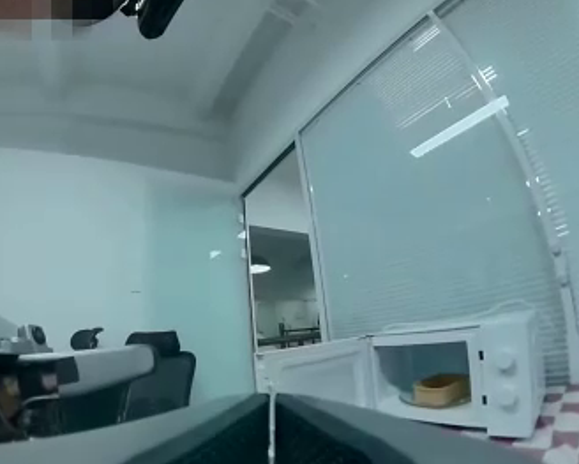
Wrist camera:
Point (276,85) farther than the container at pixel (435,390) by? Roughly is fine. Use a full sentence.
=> The front-to-back separation from the container at pixel (435,390) back to point (276,85) is 1.7 metres.
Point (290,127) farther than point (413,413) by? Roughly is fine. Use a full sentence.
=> The front-to-back separation from point (413,413) back to point (290,127) is 1.4 metres.
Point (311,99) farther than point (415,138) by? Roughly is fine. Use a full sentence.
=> The front-to-back separation from point (415,138) back to point (311,99) is 0.7 metres.
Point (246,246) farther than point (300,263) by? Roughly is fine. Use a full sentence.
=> The front-to-back separation from point (300,263) back to point (246,246) is 0.4 metres.
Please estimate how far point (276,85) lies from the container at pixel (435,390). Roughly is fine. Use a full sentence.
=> In the real scene, point (276,85) and the container at pixel (435,390) are separated by 2.4 metres, point to point.
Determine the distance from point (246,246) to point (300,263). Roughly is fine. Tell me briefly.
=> Point (246,246) and point (300,263) sit about 0.6 metres from each other.
